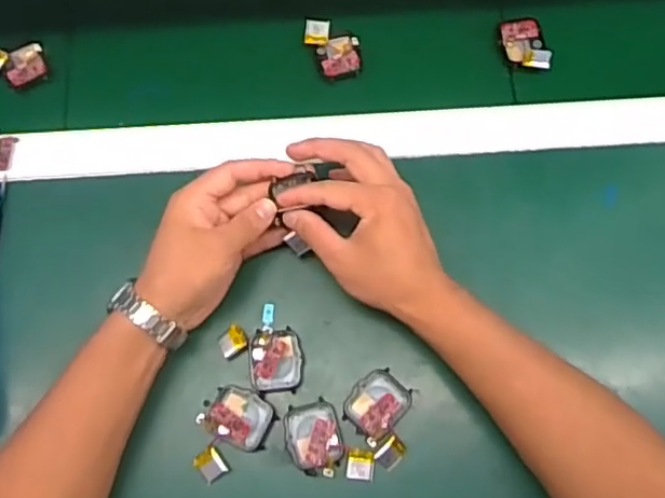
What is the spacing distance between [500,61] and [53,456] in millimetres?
450

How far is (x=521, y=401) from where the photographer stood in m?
0.416

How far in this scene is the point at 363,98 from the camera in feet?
1.827

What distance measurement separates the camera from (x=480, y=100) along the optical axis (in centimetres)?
54.6

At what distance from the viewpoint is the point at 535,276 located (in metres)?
0.519

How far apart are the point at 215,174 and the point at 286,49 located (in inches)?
6.19

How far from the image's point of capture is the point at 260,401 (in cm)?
48.3

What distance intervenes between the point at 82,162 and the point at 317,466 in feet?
1.022

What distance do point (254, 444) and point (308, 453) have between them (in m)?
0.039

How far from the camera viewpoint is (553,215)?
1.735 feet

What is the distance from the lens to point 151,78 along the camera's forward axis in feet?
1.883

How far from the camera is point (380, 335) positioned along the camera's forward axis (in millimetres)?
496

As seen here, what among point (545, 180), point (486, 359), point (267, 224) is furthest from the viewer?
point (545, 180)

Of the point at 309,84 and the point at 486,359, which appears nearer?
the point at 486,359

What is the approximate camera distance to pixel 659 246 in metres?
0.521

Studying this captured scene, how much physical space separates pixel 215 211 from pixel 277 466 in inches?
7.38

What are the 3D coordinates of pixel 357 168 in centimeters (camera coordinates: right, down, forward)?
(1.8, -5.7, 46.5)

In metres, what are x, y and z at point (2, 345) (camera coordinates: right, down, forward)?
(-0.255, 0.075, 0.518)

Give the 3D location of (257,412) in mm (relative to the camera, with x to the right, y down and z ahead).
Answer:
(-54, 118, 479)

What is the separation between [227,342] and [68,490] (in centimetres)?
14.0

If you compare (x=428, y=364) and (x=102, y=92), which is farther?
(x=102, y=92)

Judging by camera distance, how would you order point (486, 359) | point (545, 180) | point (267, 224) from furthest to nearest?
1. point (545, 180)
2. point (267, 224)
3. point (486, 359)

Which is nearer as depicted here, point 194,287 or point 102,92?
point 194,287
